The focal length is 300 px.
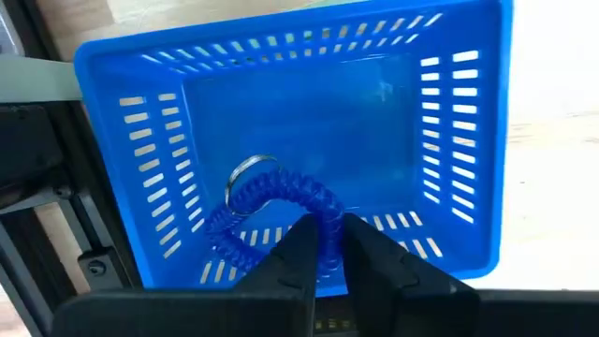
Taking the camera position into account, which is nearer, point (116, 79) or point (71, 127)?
point (116, 79)

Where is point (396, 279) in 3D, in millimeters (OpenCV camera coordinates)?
(19, 22, 62)

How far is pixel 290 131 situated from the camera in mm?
167

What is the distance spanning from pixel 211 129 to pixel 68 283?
137mm

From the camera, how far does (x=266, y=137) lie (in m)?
0.168

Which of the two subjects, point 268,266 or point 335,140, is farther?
point 335,140

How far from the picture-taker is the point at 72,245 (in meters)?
0.182

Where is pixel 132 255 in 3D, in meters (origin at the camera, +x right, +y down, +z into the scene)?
(-0.099, 0.049, 0.175)

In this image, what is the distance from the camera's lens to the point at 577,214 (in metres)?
0.183

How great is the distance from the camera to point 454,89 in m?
0.130

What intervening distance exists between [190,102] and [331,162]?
0.083m

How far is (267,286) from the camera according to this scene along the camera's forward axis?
58 mm

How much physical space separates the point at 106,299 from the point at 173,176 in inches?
4.88

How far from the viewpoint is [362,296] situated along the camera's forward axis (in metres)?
0.080

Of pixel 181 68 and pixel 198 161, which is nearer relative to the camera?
pixel 181 68

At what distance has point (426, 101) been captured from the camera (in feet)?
0.498

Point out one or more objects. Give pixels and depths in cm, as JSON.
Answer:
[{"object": "blue basket", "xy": [461, 122], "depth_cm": 12.8}]

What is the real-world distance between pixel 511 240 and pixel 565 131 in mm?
70
